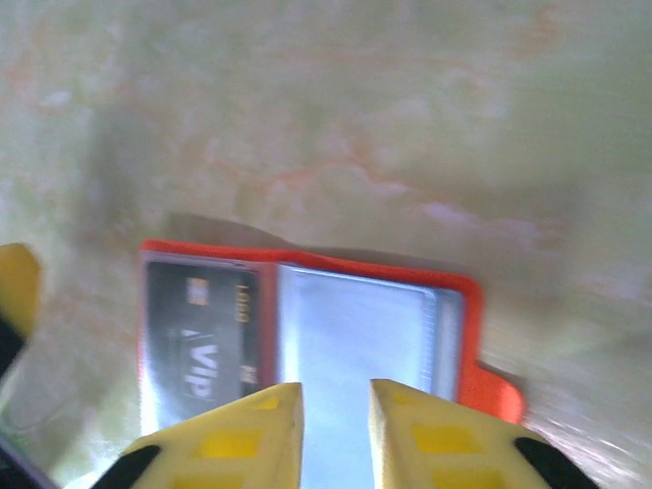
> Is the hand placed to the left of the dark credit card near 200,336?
no
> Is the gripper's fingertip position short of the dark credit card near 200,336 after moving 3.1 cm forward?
yes
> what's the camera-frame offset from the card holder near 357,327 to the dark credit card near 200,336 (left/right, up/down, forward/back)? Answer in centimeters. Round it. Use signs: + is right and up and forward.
-6, -1, +3
